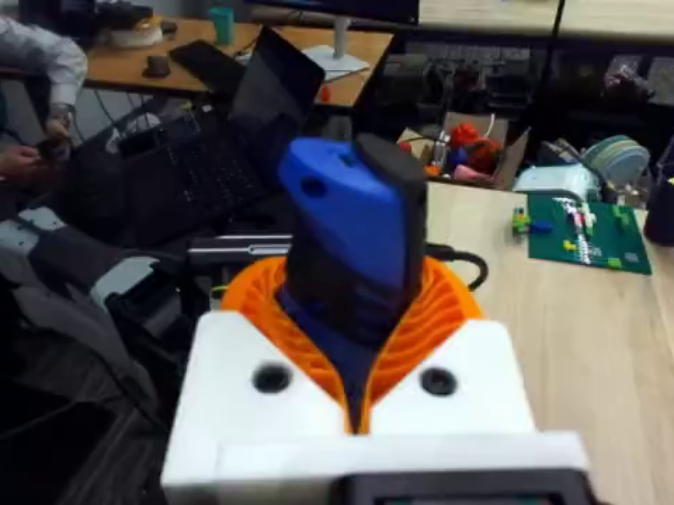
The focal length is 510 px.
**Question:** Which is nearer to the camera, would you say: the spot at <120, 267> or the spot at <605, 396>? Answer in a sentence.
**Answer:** In the comparison between the spot at <120, 267> and the spot at <605, 396>, the closer to the camera is the spot at <120, 267>.

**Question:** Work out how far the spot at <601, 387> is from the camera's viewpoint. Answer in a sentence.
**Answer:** The spot at <601, 387> has a depth from the camera of 57.0 cm.

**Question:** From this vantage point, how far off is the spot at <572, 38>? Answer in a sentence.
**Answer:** The spot at <572, 38> lies at roughly 189.6 cm from the camera.

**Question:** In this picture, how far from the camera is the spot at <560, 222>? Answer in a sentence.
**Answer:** The spot at <560, 222> is at a depth of 79.5 cm.

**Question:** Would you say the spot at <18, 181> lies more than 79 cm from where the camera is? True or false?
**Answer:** True

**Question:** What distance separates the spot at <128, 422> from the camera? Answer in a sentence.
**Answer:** The spot at <128, 422> appears at a camera distance of 165.4 cm.

